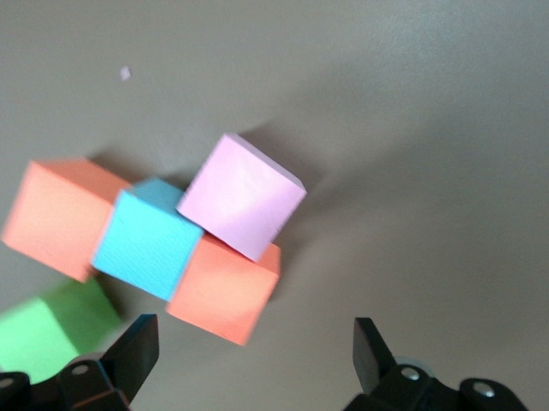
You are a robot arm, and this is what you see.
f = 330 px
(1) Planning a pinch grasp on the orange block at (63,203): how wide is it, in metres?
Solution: Around 0.059 m, I'd say.
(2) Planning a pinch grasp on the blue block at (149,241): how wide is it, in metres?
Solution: Around 0.059 m, I'd say.
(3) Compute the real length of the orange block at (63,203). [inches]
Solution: Probably 3.4 in.
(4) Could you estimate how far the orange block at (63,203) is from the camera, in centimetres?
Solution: 22.1 cm from the camera.
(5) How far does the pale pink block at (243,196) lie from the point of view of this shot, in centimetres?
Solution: Roughly 21.6 cm from the viewpoint.
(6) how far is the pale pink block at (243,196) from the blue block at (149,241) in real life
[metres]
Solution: It's about 0.071 m.
